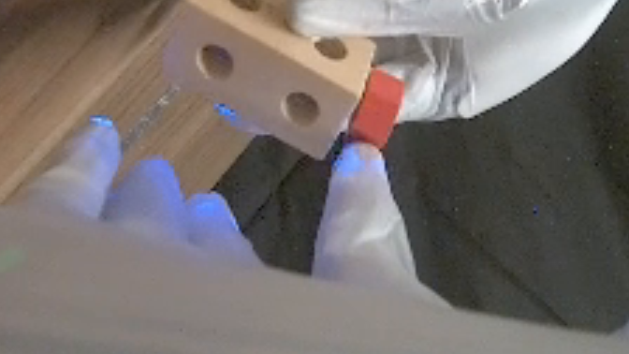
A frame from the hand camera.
**What gripper opening do I need for the wooden block seen at (287, 80) (cm)? Answer in JSON.**
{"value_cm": 3.4}

**What distance separates the wooden block seen at (287, 80) from the camera (cm)? Answer in JSON.**
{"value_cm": 21.4}

**Can u tell how long the wooden block seen at (287, 80) is
[cm] Answer in JSON.**
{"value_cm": 6.5}

